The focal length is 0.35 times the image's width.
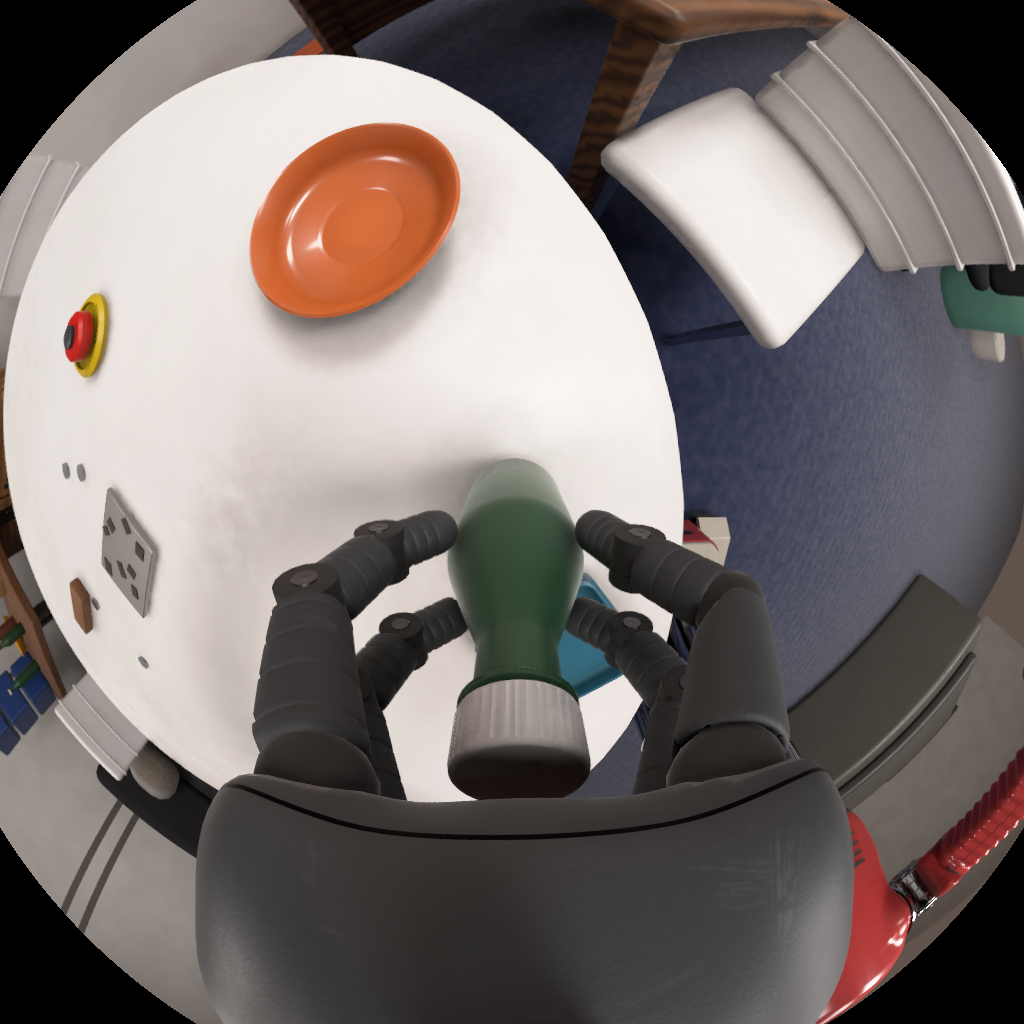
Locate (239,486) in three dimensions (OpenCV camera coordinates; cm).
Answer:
(-20.8, -1.9, 22.2)

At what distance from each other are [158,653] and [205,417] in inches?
15.07

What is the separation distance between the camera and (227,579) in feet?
0.827

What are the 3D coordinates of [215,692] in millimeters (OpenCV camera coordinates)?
(-384, 234, 317)

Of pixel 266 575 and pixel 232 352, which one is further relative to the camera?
pixel 266 575

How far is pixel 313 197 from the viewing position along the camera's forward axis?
142mm

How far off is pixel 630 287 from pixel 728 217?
44.8cm

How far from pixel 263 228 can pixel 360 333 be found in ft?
0.332

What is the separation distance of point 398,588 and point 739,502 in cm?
114.5

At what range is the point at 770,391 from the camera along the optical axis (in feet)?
2.958

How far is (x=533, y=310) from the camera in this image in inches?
7.33

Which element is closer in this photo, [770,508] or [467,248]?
[467,248]

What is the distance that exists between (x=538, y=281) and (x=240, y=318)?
0.206 m

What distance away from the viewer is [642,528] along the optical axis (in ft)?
0.349

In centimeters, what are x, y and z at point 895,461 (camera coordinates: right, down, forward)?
(172.7, -22.7, 96.1)

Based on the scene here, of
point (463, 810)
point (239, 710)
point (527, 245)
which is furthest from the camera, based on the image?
point (239, 710)

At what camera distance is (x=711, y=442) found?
38.03 inches

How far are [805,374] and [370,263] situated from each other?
4.319 ft

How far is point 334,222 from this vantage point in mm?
155

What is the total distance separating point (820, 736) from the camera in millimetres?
1180

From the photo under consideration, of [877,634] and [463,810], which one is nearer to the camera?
[463,810]

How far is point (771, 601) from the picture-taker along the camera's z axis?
118.1cm

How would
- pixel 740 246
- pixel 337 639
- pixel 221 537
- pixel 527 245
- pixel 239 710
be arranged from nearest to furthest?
pixel 337 639 < pixel 527 245 < pixel 221 537 < pixel 239 710 < pixel 740 246
